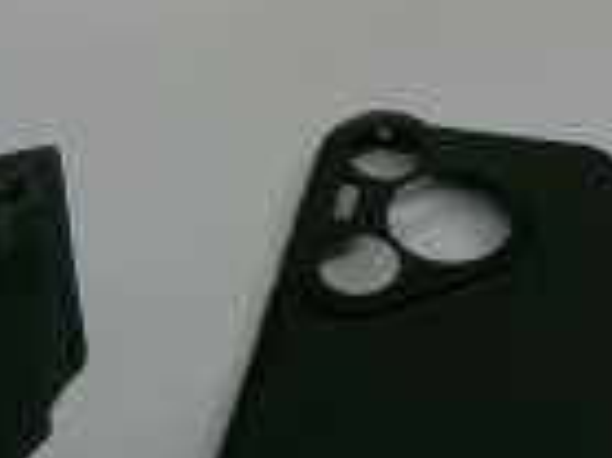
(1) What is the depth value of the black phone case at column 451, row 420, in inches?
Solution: 7.3 inches
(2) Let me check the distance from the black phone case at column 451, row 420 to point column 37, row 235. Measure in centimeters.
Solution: 11.7 centimeters
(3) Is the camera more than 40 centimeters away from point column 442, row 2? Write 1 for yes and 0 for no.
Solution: 0
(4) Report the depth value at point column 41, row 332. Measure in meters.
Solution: 0.089 meters
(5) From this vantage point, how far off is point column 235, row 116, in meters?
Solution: 0.263 meters
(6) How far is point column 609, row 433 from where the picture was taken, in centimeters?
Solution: 18.2 centimeters
